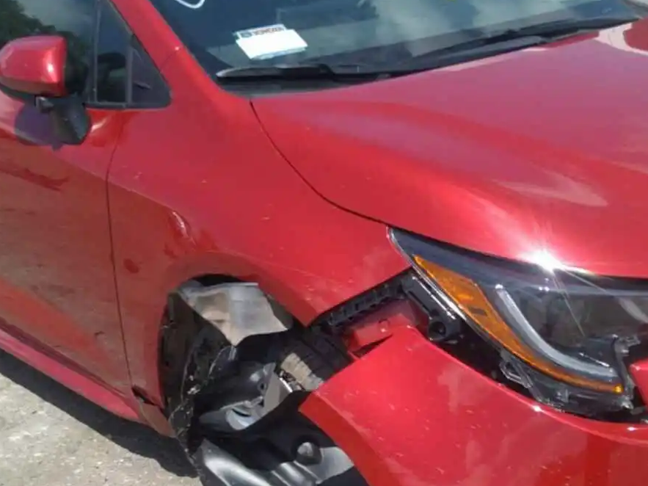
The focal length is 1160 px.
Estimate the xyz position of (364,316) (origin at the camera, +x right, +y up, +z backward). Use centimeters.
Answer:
(7, -13, -210)

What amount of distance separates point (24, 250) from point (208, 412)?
0.91 metres

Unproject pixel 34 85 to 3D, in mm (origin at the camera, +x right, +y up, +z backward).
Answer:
(-691, 375, -2811)

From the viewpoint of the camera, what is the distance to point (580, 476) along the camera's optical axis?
187 centimetres

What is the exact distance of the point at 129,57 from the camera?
281 centimetres

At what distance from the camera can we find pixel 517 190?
206 centimetres

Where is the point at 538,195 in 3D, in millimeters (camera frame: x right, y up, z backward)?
(383, 84, -2050)

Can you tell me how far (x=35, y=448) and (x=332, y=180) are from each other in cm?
174

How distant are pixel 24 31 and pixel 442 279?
1748mm

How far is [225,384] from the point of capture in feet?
8.42

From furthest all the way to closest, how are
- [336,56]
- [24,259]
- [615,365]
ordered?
[24,259] → [336,56] → [615,365]

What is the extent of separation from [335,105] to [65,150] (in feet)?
2.67

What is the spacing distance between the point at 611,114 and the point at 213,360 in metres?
1.02

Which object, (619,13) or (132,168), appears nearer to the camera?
(132,168)

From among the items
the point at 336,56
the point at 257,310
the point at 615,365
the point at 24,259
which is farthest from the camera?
the point at 24,259

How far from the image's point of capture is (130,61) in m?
2.80

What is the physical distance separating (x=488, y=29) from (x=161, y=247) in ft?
3.44

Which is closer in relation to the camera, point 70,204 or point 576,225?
point 576,225

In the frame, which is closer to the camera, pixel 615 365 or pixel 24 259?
pixel 615 365

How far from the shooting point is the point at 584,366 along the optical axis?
1.91 meters

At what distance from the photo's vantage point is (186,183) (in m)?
2.52

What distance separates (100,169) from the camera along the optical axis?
2.79 m

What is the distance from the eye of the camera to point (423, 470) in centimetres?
197
